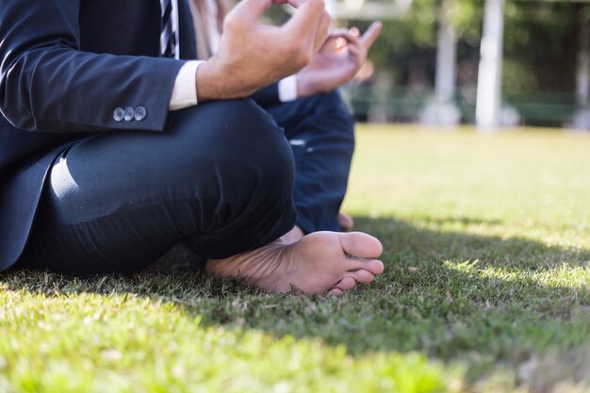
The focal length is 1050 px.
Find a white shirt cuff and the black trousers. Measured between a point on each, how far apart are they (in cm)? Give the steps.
White shirt cuff: at (186, 87), depth ≈ 149.0 cm
Black trousers: at (195, 186), depth ≈ 151.3 cm
Offset in the image plane ≈ 14.1 cm
Depth offset = 151.3 − 149.0 = 2.3 cm
Straight-line distance = √(offset in the image plane² + depth offset²) = √(14.1² + 2.3²) = 14.3 cm
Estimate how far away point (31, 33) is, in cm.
154.0
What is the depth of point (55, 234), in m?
1.648
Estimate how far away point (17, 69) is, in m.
1.523
